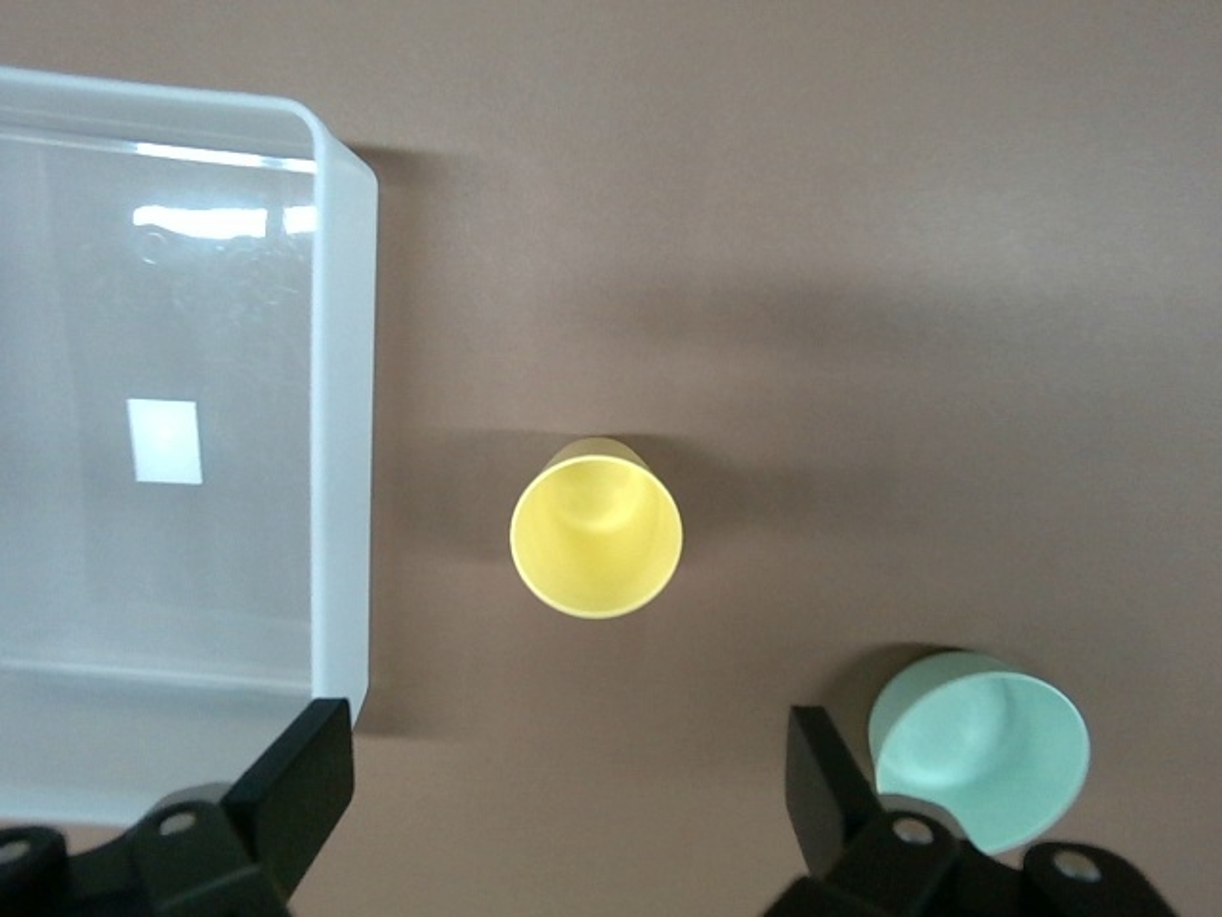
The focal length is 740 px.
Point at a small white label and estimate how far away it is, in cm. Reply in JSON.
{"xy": [163, 425], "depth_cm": 39.6}
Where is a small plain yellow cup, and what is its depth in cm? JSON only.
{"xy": [596, 530], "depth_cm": 41.5}
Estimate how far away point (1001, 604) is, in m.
0.44
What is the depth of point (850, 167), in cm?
37.2
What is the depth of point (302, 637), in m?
0.43
